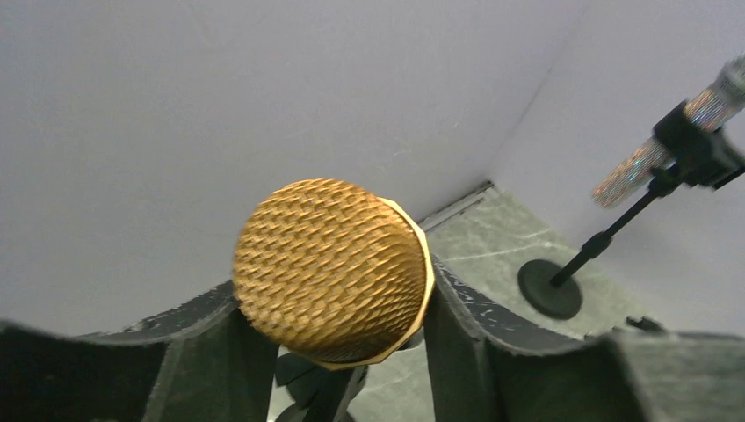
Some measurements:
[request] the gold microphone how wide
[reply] 52 mm.
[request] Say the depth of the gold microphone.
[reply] 92 mm.
